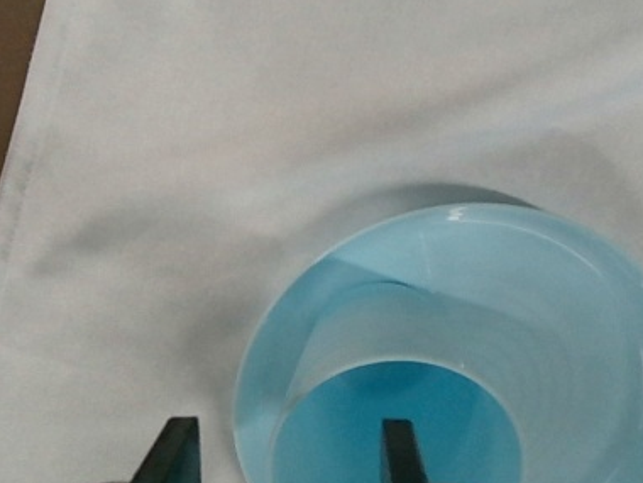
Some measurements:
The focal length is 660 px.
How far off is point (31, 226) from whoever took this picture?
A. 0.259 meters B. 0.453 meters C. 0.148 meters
A

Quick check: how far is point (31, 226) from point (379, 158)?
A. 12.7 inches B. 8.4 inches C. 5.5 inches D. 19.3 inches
C

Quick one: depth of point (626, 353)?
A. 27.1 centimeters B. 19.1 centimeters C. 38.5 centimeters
A

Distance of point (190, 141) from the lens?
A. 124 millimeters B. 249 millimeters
B

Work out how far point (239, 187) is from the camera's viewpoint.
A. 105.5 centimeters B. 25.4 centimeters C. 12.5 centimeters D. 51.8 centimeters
B

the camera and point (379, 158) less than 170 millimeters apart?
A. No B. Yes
A

